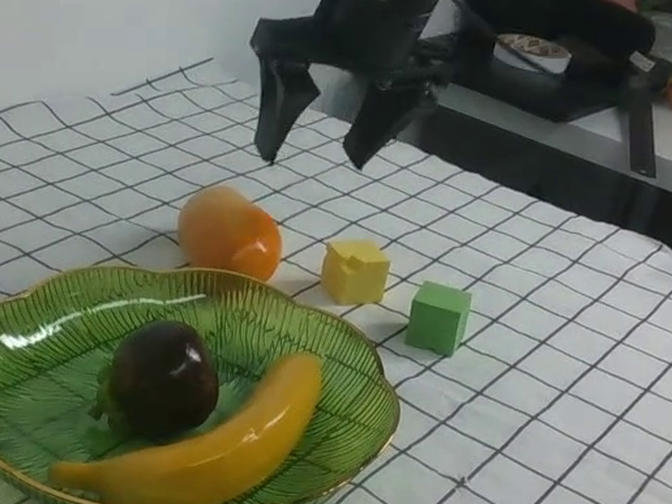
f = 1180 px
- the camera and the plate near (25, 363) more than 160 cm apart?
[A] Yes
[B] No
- [B]
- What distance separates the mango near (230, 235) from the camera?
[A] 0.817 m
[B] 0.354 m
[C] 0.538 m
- [A]
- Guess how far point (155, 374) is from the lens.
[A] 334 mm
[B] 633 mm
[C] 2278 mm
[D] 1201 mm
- [B]
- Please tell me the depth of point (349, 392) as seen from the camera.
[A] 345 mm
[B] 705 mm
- [B]
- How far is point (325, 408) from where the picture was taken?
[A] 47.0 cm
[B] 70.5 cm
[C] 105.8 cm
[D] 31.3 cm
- [B]
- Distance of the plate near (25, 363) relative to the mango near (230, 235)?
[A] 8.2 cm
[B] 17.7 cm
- [B]
